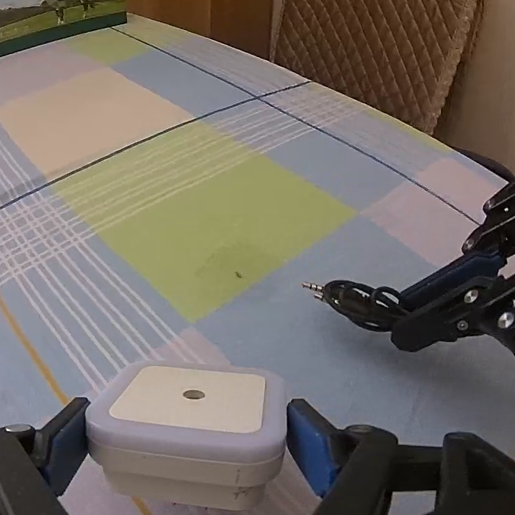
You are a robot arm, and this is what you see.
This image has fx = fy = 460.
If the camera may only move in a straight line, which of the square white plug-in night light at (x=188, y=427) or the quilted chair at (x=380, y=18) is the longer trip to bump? The quilted chair.
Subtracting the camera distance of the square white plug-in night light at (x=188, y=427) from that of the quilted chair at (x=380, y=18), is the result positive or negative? Positive.
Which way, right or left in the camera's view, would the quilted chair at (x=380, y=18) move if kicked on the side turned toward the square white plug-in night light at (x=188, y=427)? Right.
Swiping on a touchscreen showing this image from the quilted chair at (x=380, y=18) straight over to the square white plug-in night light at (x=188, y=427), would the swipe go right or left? Left.
